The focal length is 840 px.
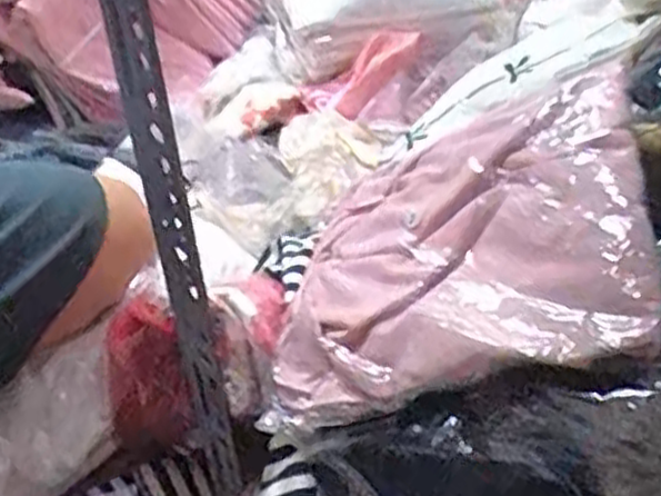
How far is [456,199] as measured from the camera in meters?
0.51

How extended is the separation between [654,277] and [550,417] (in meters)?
0.09

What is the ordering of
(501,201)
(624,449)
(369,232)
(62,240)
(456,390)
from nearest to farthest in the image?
(624,449) < (456,390) < (501,201) < (369,232) < (62,240)

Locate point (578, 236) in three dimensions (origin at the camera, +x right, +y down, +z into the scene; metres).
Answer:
(0.130, -0.006, 0.439)

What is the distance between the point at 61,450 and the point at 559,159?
1.321 feet

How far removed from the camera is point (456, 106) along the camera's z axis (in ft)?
2.02

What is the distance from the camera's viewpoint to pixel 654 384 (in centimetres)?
39.1

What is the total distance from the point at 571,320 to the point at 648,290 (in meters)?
0.04

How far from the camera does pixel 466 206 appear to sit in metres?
0.50

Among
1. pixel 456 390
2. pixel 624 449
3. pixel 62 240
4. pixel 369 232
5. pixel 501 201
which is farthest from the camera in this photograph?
pixel 62 240

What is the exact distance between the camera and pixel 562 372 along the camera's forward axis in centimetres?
40.8

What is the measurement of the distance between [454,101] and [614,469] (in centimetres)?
32.2

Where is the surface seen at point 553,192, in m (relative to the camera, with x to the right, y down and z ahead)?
(0.125, -0.031, 0.468)

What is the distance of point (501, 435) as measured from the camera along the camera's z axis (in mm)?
421

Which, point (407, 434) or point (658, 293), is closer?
point (658, 293)

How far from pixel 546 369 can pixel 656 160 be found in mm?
156

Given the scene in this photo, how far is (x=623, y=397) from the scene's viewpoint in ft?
1.29

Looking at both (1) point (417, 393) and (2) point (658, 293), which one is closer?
(2) point (658, 293)

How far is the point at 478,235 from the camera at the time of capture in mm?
494

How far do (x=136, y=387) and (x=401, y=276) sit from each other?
0.737 feet

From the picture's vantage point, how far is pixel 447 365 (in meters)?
0.45

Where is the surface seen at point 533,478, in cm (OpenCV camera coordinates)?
(9.9, 11.2, 40.7)

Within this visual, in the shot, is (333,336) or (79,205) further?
(79,205)
